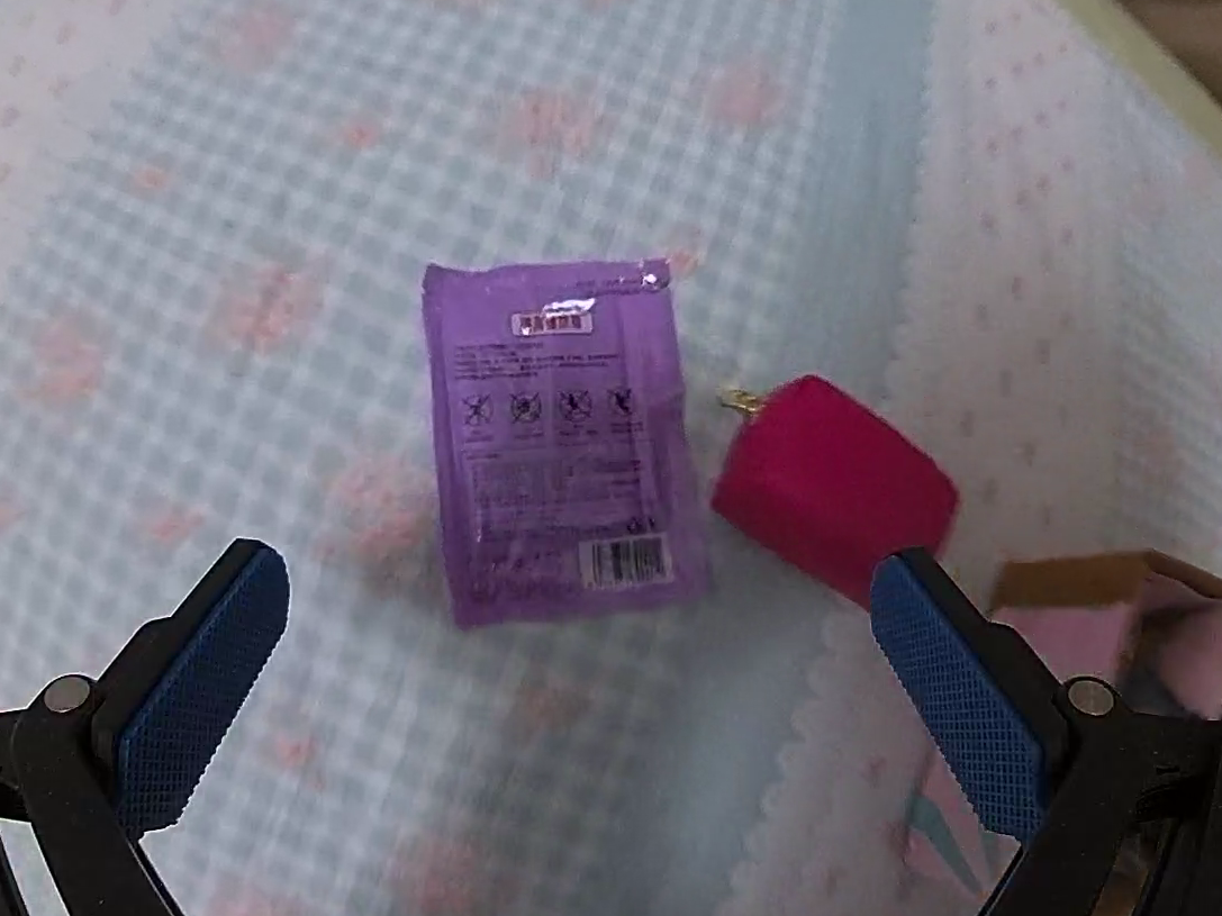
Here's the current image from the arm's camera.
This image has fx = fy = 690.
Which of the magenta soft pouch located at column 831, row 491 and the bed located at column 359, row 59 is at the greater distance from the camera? the bed
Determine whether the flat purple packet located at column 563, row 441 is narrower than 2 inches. no
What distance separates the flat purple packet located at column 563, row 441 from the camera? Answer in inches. approx. 10.6 inches
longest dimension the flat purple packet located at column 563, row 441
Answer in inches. approx. 5.7 inches
